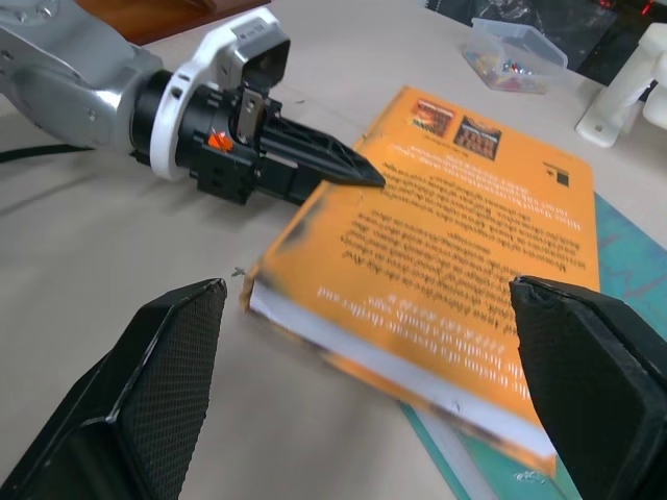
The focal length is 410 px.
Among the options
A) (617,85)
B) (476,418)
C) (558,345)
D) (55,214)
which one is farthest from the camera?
(617,85)

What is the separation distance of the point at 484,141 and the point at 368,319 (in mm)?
182

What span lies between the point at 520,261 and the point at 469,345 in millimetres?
63

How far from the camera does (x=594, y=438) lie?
0.067 metres

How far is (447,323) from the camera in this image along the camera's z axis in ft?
0.627

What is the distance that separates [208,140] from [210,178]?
2.3 cm

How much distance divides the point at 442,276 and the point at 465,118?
0.545 feet

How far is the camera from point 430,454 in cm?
19.6

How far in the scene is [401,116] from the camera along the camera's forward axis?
0.967 feet

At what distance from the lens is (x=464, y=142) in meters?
0.287

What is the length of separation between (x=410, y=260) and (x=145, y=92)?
16.3 centimetres

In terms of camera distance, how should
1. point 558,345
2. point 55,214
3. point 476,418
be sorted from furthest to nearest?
point 55,214, point 476,418, point 558,345

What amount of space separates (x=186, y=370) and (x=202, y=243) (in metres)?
0.186

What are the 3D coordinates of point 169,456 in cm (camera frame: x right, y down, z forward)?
(-2.7, 3.5, 6.9)

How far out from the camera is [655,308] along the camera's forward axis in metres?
0.267

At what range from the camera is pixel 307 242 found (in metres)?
0.209

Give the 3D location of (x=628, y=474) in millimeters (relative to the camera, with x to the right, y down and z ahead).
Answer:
(45, 34, 60)

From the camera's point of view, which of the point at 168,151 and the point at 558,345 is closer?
the point at 558,345

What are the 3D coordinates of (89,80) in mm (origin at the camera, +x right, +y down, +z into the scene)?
(-116, -82, 196)

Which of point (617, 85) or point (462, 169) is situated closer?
point (462, 169)

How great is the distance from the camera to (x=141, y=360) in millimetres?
64

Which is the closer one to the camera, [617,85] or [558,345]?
[558,345]

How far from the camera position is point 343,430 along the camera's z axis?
0.196 m
